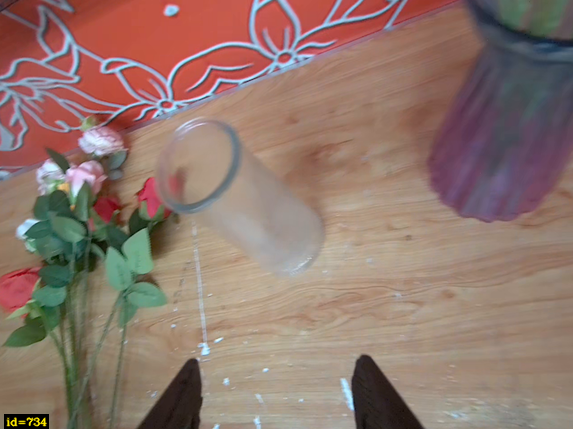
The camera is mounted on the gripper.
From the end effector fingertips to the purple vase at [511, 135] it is 8.4 inches.
